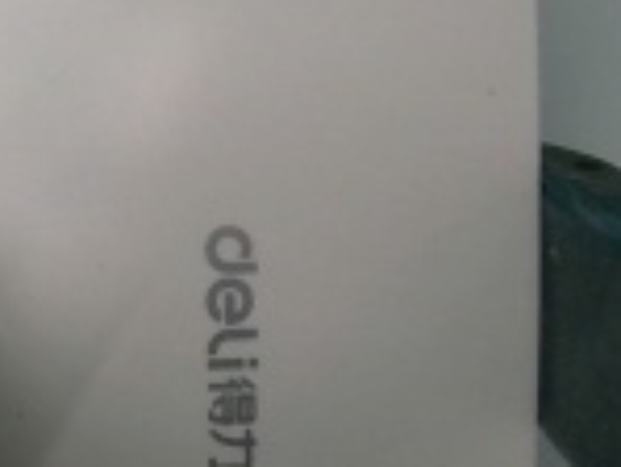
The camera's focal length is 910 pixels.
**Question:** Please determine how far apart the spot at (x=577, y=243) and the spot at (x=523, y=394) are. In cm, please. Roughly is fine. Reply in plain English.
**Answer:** 2 cm

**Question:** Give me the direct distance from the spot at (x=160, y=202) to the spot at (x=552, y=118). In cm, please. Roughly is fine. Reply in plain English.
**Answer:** roughly 21 cm

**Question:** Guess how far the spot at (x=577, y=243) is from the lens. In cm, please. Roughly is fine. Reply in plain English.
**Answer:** Somewhere near 10 cm.

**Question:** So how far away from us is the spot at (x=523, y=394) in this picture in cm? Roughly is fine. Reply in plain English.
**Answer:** Roughly 10 cm.

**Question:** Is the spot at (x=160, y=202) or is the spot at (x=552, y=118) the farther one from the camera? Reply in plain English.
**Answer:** That's the spot at (x=552, y=118).

